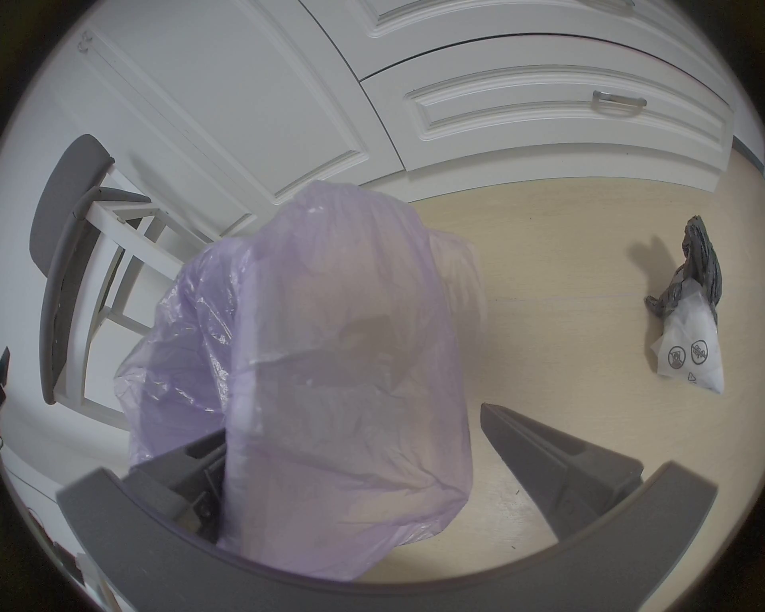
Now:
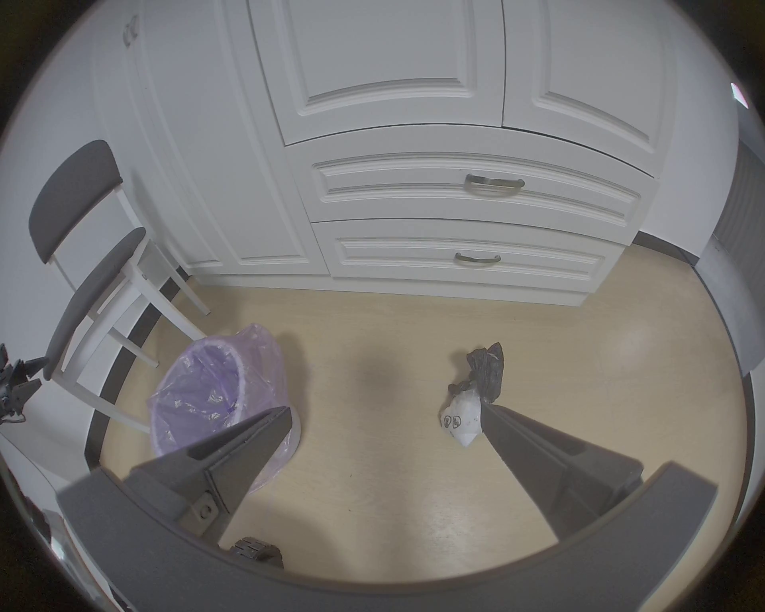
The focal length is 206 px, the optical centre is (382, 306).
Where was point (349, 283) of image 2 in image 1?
[435, 179]
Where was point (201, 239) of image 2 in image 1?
[223, 192]
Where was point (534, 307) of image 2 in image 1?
[679, 189]
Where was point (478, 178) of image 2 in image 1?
out of view
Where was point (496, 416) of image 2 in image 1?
on the gripper
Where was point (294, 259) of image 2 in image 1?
[345, 163]
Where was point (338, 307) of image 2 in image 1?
[426, 217]
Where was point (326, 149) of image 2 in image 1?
out of view
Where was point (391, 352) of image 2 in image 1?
[540, 258]
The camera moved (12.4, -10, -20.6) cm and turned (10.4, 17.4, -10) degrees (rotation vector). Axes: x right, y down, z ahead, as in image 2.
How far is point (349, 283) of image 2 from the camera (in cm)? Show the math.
In image 1: (435, 179)
Lens distortion: too large to triangulate
Depth ≈ 63.3 cm
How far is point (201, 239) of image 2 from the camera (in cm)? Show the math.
In image 1: (223, 192)
Lens distortion: too large to triangulate
Depth ≈ 56.5 cm
